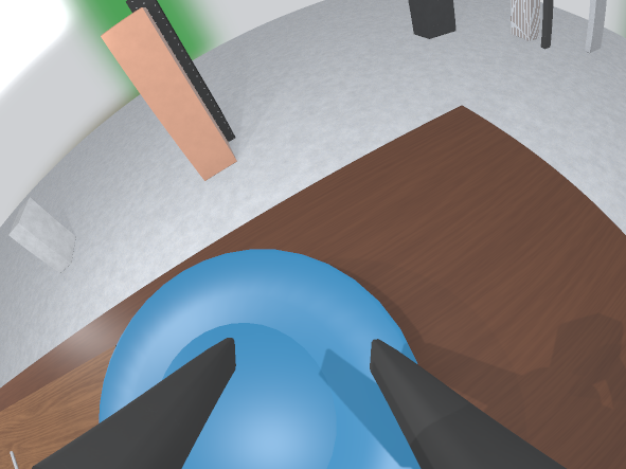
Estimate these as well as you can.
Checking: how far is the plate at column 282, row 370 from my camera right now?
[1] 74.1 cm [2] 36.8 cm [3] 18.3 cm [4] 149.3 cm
[3]
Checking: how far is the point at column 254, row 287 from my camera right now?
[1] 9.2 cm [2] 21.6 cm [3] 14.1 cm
[2]
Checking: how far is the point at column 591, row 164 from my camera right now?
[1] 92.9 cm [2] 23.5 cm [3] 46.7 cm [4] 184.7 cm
[1]
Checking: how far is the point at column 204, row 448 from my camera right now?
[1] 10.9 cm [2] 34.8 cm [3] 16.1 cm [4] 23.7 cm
[3]
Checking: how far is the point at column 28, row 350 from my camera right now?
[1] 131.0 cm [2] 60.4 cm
[1]
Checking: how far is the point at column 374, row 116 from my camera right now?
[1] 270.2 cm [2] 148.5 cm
[2]
